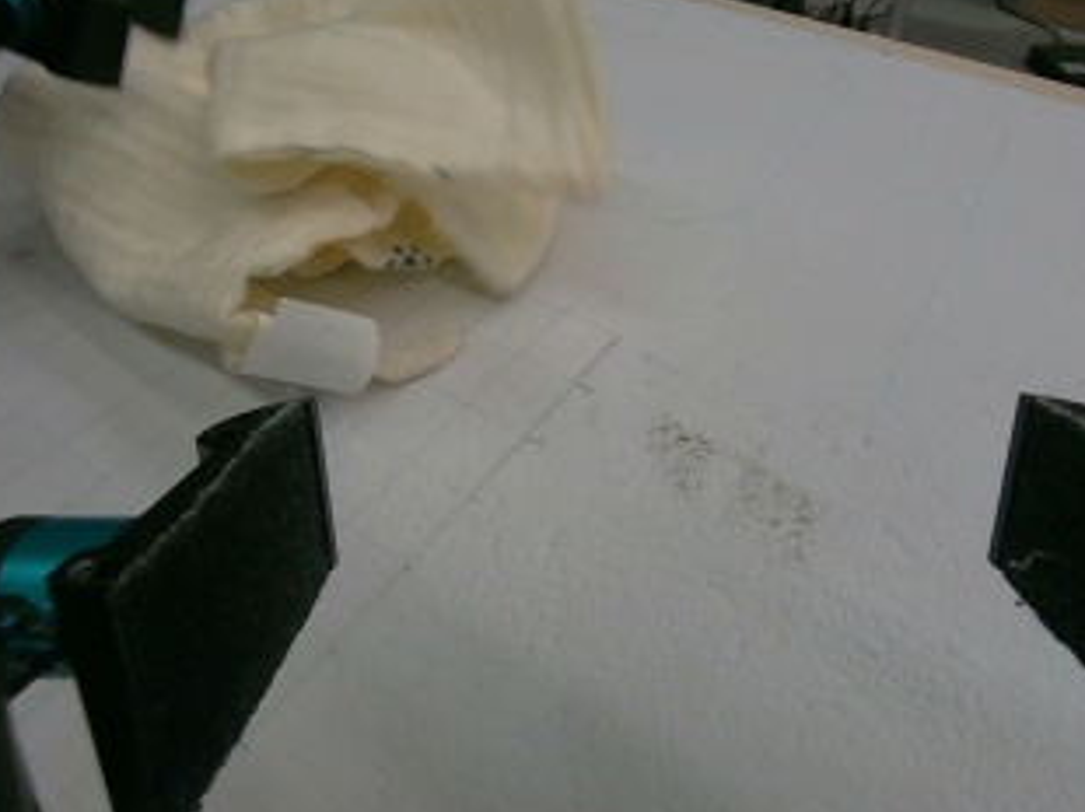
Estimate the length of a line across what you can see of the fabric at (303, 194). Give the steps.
Actual span: about 15.6 cm
Edges: (82, 266), (601, 98)
Span in the image = sqrt((601 - 82)^2 + (266 - 98)^2) = 546 px
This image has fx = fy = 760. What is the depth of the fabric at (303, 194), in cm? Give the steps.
Distance from the camera = focal length * actual span / span in the image = 760 * 15.6 / 546 = 21.7 cm
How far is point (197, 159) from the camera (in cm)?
21.2
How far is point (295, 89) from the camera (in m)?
0.198
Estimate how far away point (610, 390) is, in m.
0.215
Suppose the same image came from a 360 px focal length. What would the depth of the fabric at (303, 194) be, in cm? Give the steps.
Distance from the camera = focal length * actual span / span in the image = 360 * 15.6 / 546 = 10.3 cm
